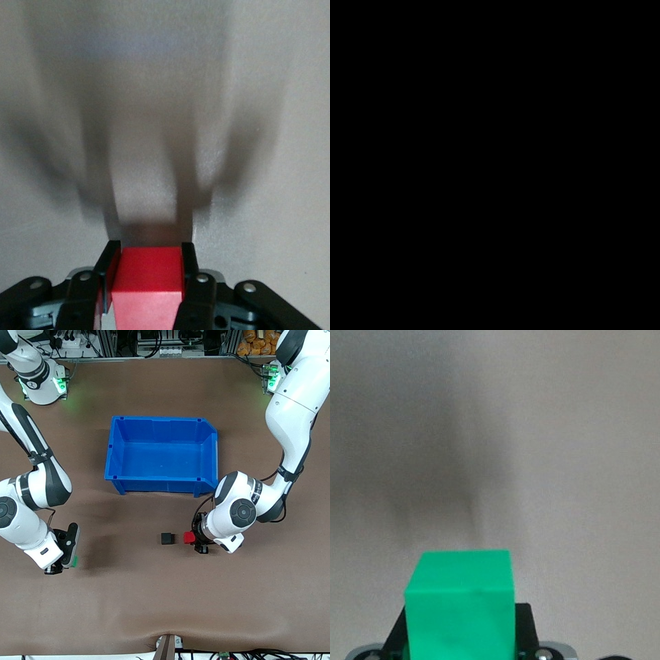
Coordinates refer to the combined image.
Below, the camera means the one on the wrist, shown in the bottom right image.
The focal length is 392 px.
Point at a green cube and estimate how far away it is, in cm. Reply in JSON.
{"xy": [462, 615], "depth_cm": 12.1}
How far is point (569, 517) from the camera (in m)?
0.249
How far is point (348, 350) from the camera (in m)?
0.227
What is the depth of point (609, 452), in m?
0.251
